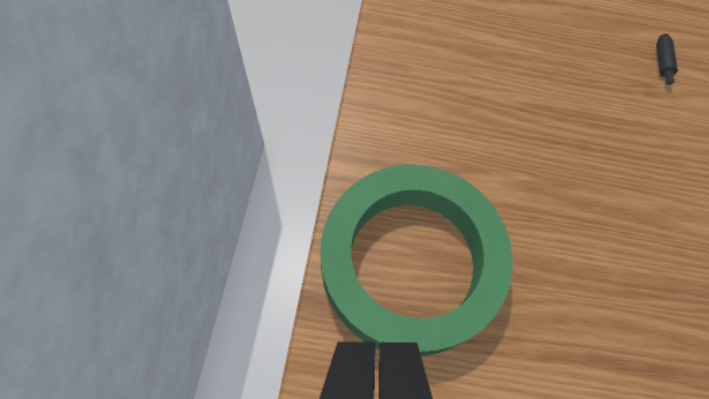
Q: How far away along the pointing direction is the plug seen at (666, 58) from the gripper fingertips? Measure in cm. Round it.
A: 28 cm
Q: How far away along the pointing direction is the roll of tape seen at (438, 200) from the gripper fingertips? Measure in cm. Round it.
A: 19 cm
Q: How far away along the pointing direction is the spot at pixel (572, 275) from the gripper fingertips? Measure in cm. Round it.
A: 18 cm
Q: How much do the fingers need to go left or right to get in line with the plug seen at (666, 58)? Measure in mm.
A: Right: 220 mm
